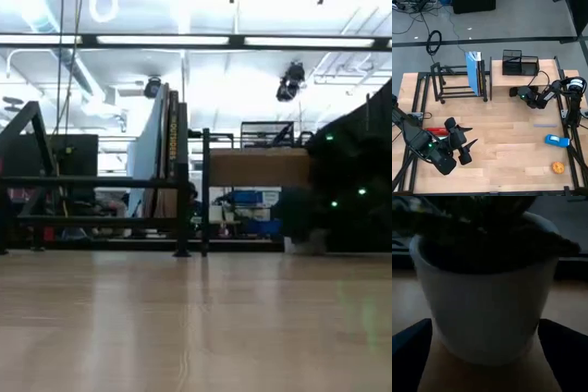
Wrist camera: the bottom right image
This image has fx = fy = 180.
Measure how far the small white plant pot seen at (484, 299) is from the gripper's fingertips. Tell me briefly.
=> 39mm away.
